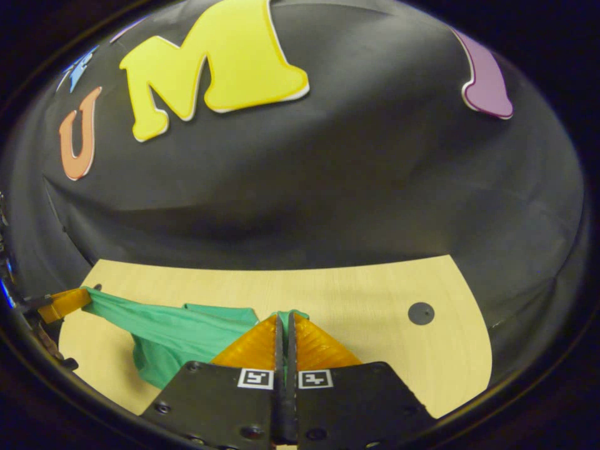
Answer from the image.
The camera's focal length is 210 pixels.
### Give me the range from the camera to the spot at (297, 322). Roughly is fine.
5 inches.

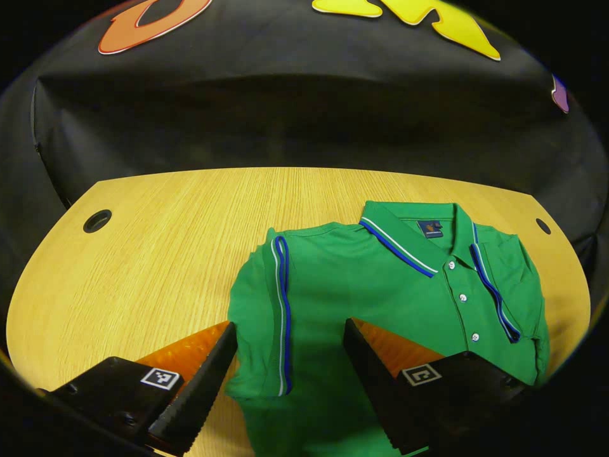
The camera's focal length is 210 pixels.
### Give me the range from the camera to the spot at (278, 381). Roughly is fine.
4 inches.

